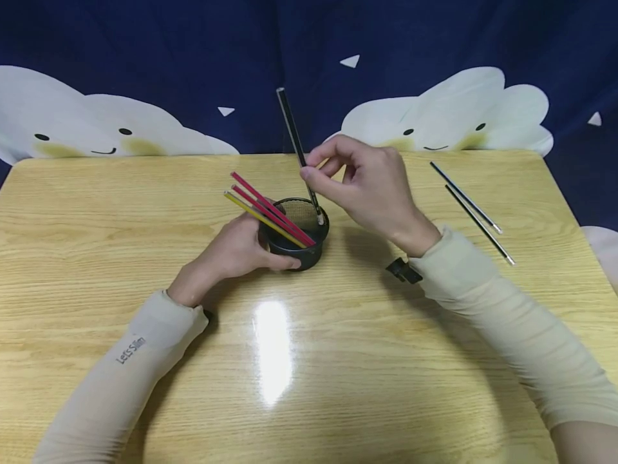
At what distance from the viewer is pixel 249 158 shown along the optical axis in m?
0.582

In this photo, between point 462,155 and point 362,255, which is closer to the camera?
point 362,255

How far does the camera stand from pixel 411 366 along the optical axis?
41.4 centimetres

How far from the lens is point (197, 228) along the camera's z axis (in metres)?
0.509

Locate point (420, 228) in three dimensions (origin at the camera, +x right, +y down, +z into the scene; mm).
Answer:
(107, -4, 295)

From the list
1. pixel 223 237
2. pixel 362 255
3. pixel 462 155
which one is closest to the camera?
pixel 223 237

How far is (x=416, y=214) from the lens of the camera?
0.980 feet

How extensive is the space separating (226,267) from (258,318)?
11.3cm

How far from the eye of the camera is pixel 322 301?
45.1 cm

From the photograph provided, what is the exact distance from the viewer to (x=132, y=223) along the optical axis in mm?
506

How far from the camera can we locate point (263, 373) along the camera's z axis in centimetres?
40.6

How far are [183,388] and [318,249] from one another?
0.274 metres

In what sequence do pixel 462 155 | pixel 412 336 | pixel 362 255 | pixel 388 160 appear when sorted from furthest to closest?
pixel 462 155 → pixel 362 255 → pixel 412 336 → pixel 388 160

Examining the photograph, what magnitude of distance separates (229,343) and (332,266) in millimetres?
192

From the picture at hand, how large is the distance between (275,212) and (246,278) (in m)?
0.130

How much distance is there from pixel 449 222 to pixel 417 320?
191 millimetres

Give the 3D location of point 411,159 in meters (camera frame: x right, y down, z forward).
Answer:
(0.194, -0.153, 0.584)

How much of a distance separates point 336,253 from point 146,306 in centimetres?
27.6

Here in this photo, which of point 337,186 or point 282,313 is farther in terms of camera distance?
point 282,313

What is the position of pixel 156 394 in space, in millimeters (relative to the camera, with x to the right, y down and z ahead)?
(-194, 228, 391)

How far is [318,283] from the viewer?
1.531ft

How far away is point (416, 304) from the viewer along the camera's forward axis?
45.4 cm

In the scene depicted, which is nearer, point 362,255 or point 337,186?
point 337,186
